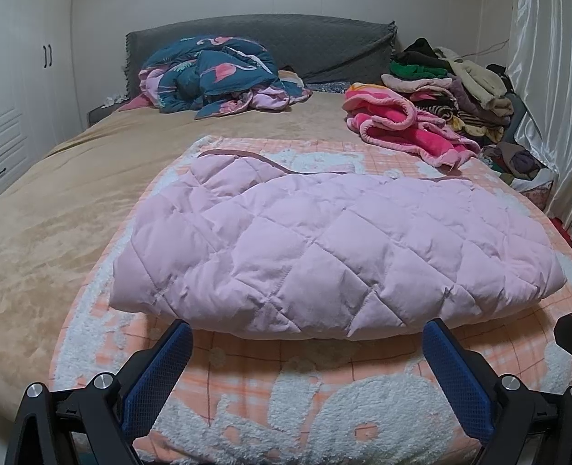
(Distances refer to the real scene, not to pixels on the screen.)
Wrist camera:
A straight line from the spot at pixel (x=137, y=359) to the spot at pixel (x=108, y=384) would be 2 cm long.
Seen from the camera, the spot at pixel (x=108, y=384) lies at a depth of 6 cm.
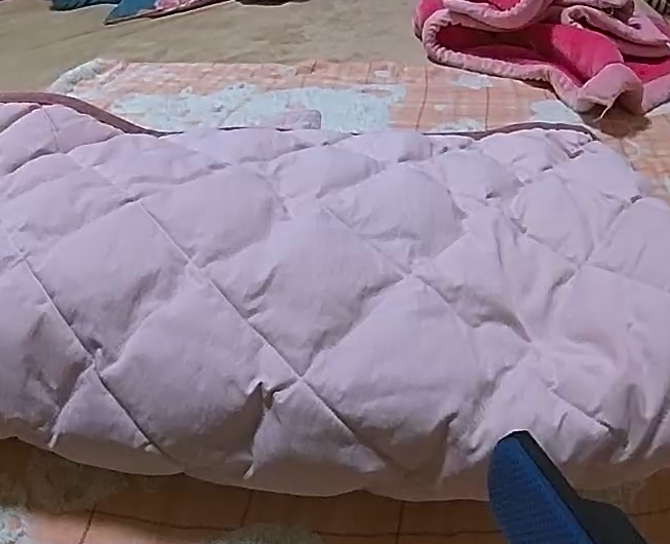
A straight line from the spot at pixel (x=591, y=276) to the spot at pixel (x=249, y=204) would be 18 cm long.
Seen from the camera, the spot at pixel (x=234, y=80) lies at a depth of 82 cm.
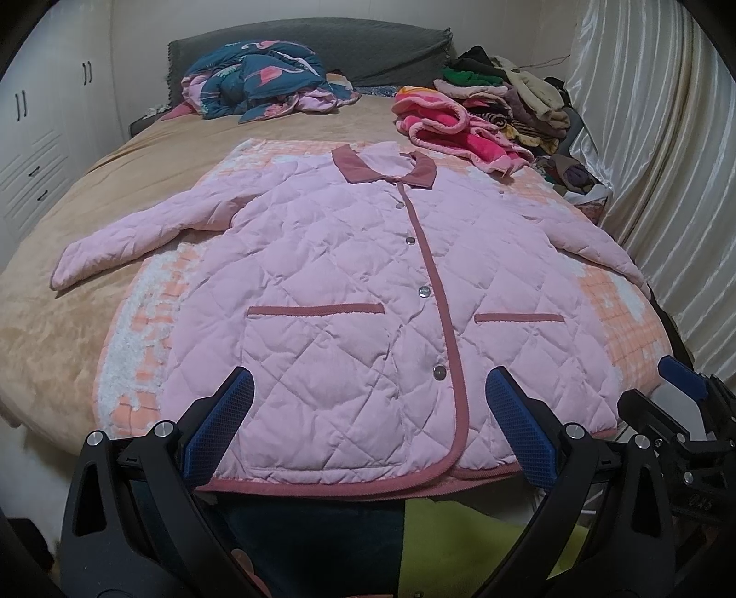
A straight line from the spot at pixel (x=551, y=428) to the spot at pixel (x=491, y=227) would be 43 cm long.
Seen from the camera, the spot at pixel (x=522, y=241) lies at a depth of 41 cm.
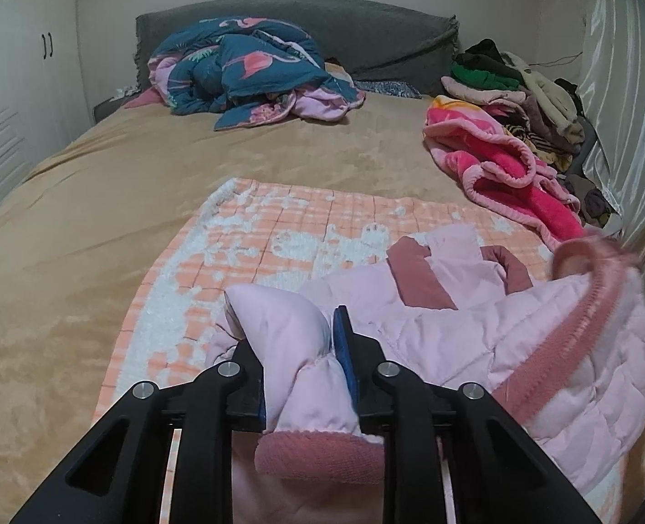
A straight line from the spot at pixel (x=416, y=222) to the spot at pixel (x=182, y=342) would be 41 cm long.
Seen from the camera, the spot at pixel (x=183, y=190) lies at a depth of 50 cm.
